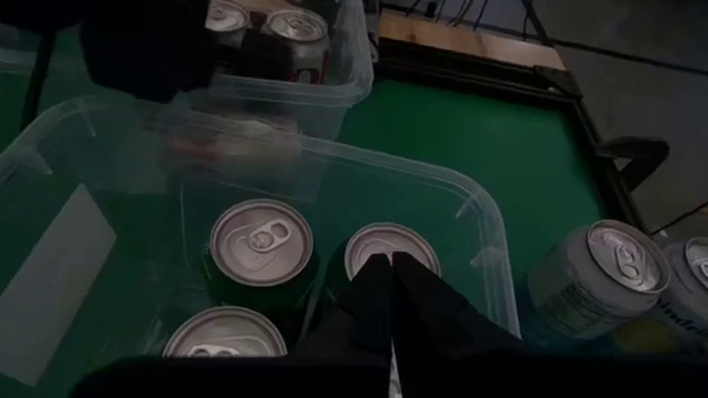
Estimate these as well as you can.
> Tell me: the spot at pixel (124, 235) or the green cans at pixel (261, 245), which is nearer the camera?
The green cans at pixel (261, 245).
